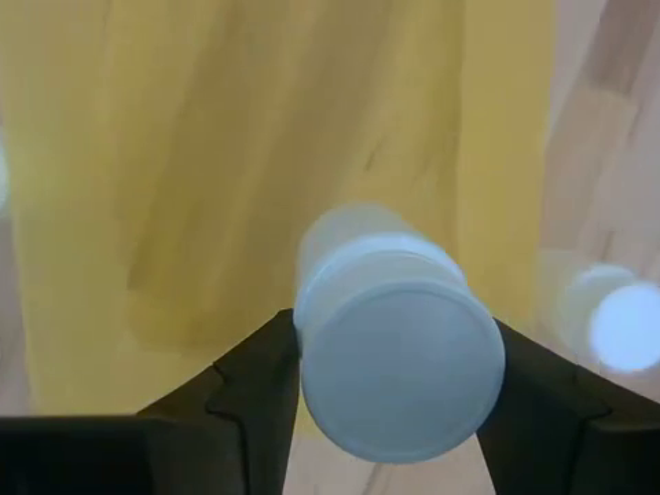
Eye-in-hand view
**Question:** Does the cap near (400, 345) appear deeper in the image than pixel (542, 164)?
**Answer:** no

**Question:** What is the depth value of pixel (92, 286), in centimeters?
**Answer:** 22.4 cm

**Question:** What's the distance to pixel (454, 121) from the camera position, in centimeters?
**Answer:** 22.0 cm

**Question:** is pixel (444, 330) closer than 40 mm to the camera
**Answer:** no

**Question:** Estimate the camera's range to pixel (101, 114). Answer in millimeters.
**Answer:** 213 mm

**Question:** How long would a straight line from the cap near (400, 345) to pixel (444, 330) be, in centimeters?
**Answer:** 0.8 cm

